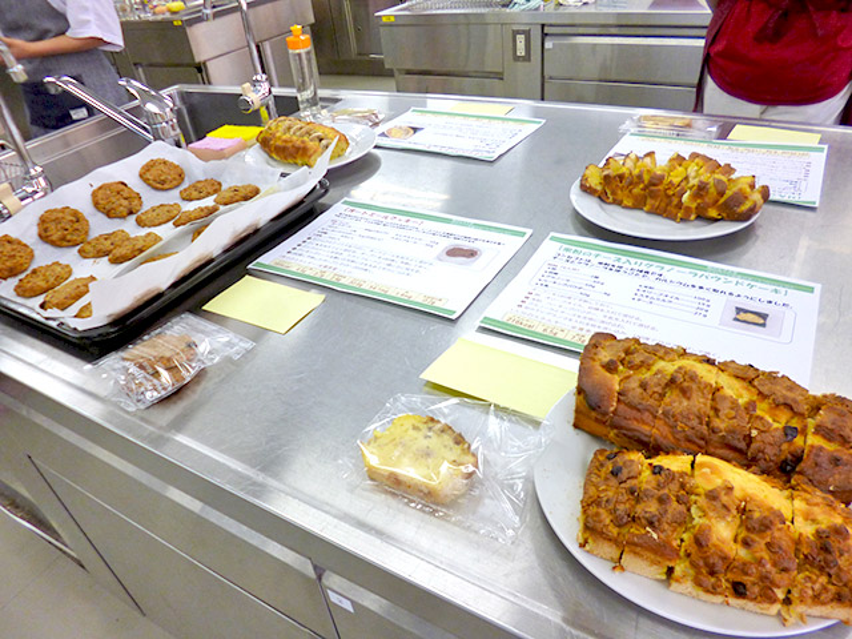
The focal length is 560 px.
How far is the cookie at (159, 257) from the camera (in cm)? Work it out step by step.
Endpoints: (141, 263), (176, 252)
Physical size ≈ 6.6 cm
Apparent size = √((176 - 141)² + (263 - 252)²) = 37 px
Depth = focal length × physical size / apparent size = 560 × 6.6 / 37 = 99.9 cm
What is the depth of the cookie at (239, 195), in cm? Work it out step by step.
Endpoints: (213, 200), (260, 189)
Physical size ≈ 9.8 cm
Apparent size = √((260 - 213)² + (200 - 189)²) = 48 px
Depth = focal length × physical size / apparent size = 560 × 9.8 / 48 = 114.3 cm
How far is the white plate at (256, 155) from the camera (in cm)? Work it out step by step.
Endpoints: (252, 163), (374, 131)
Physical size ≈ 31.0 cm
Apparent size = √((374 - 252)² + (163 - 131)²) = 126 px
Depth = focal length × physical size / apparent size = 560 × 31.0 / 126 = 137.8 cm
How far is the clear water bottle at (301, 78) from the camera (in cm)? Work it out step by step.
Endpoints: (296, 25), (313, 119)
Physical size ≈ 27.0 cm
Apparent size = √((313 - 296)² + (119 - 25)²) = 96 px
Depth = focal length × physical size / apparent size = 560 × 27.0 / 96 = 157.5 cm
